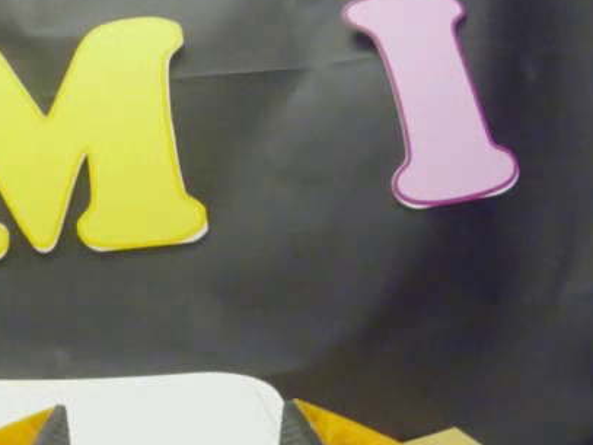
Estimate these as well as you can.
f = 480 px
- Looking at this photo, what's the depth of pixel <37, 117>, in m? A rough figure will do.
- 0.46 metres.
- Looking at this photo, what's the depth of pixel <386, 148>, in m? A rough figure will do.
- 0.51 metres.
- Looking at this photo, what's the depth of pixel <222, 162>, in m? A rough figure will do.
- 0.50 metres.
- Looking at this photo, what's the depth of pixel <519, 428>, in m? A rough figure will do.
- 0.58 metres.
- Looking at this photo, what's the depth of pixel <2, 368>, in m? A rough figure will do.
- 0.44 metres.
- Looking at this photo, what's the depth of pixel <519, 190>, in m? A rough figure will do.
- 0.55 metres.
